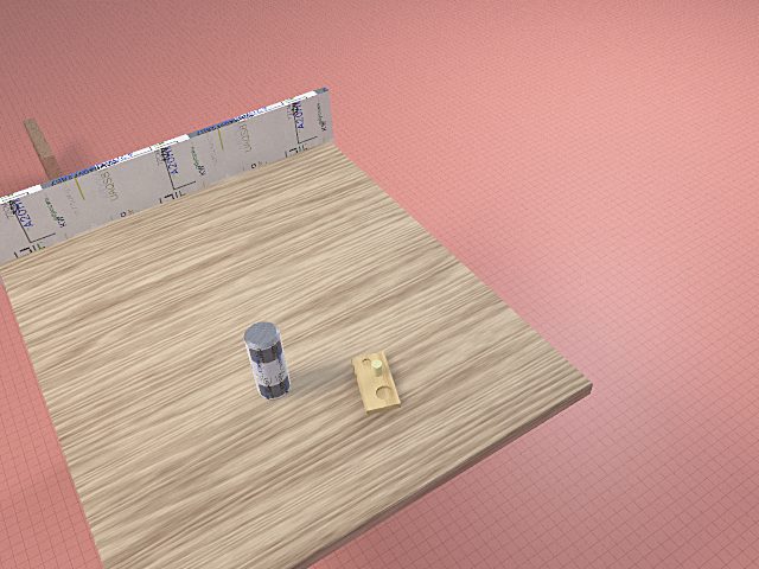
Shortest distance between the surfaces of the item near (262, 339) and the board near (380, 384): 10.5 cm
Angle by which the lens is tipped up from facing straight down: 45°
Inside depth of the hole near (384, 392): 0.6 cm
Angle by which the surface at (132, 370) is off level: 0°
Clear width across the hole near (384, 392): 2.7 cm
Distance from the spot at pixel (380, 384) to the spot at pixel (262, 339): 20.7 cm
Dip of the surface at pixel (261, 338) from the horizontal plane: 2°
